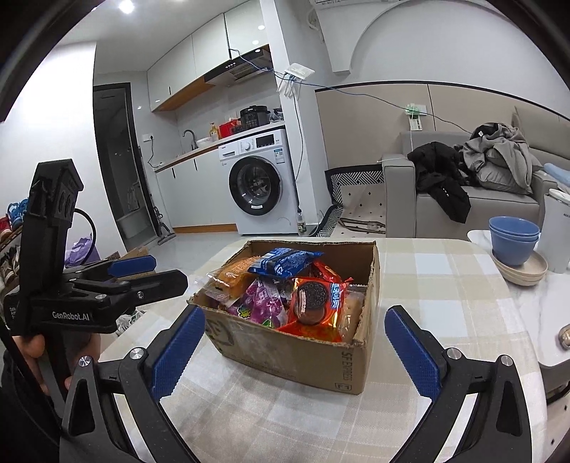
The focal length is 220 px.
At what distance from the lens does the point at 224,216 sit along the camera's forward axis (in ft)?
6.97

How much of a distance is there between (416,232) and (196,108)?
8.957 ft

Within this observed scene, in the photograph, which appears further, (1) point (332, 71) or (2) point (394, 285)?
(1) point (332, 71)

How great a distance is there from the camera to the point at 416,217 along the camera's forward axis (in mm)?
1173

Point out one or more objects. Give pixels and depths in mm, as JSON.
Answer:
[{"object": "cardboard box", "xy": [295, 352], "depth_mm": 176}, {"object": "purple candy bag", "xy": [263, 299], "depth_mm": 226}, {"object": "red Oreo pack", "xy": [312, 299], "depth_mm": 190}, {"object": "blue cookie pack", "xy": [285, 262], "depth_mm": 234}]

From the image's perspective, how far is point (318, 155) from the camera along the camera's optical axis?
5.742 feet

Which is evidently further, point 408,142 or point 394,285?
point 408,142

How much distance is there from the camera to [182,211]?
2347mm

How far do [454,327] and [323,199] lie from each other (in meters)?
1.73

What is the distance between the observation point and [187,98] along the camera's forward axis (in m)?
2.02

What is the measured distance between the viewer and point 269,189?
1.78m

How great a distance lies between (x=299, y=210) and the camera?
5.886 feet

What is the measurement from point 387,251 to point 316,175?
1405 millimetres

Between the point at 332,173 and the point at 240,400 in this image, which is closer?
the point at 240,400

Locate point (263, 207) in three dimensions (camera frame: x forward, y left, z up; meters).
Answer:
(1.781, 0.254, 0.314)

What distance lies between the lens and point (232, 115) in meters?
2.04

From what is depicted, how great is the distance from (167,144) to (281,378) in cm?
301.0

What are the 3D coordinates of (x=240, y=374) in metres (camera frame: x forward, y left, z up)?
(0.245, 0.070, -0.169)
